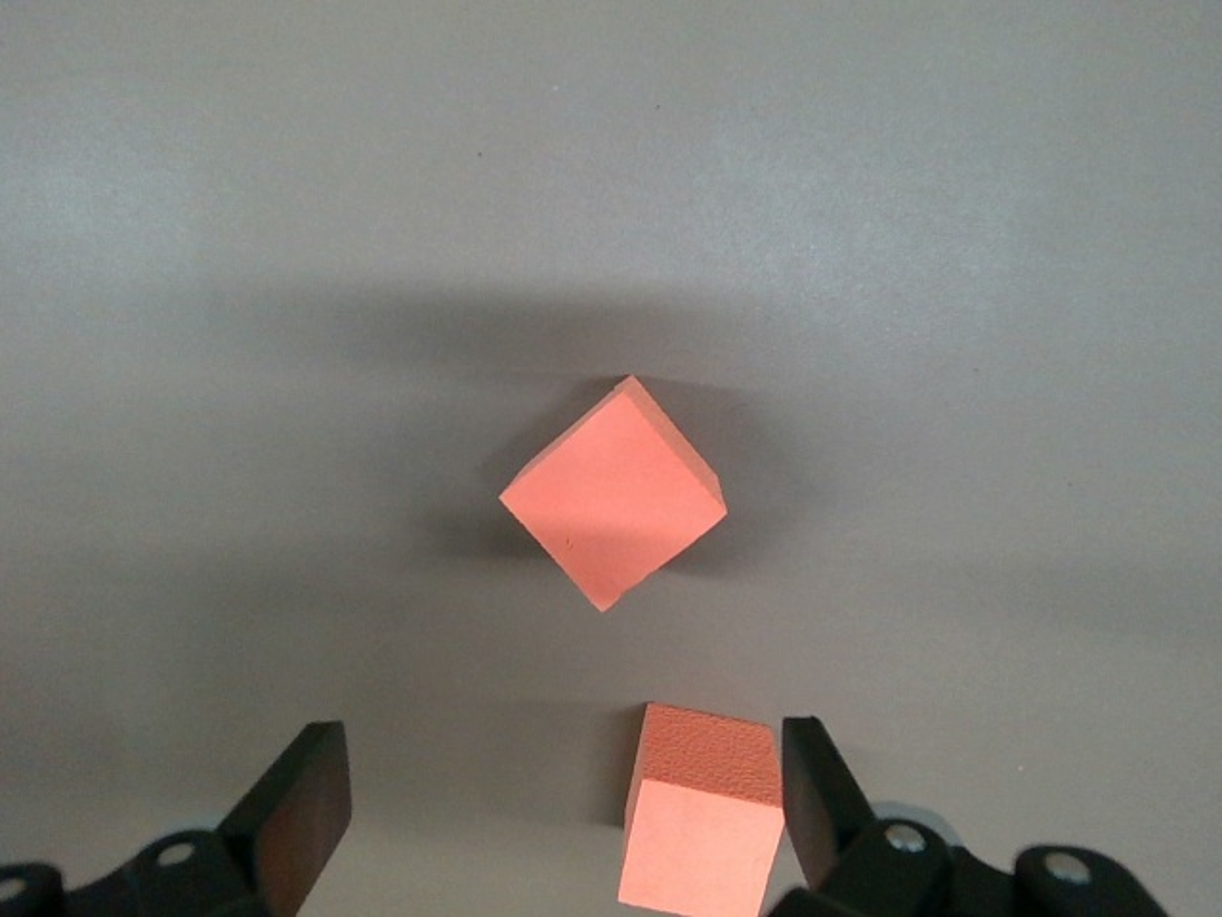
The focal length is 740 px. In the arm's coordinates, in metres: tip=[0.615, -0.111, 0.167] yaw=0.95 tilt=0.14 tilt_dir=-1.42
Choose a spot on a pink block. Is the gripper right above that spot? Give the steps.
Pink block: pixel (621, 491)
Going straight down, the gripper lands at: (613, 557)
Offset right in the picture ≈ 0.003 m
Offset up in the picture ≈ 0.025 m
Picture right, in the arm's axes = (cos(yaw), sin(yaw)) = (cos(0.95), sin(0.95)) = (0.582, 0.813)
Picture up, in the arm's axes = (-sin(yaw), cos(yaw)) = (-0.813, 0.582)
Move = offset right × picture right + offset up × picture up = 0.003 × (0.582, 0.813) + 0.025 × (-0.813, 0.582) = (-0.019, 0.017) m
Target = tip + move = (0.615, -0.111) + (-0.019, 0.017) = (0.596, -0.094) m
Length of the move = √((-0.019)² + 0.017²) = 0.025 m
Lined up (within 0.02 m)? 0.025 ≥ 0.02, so no
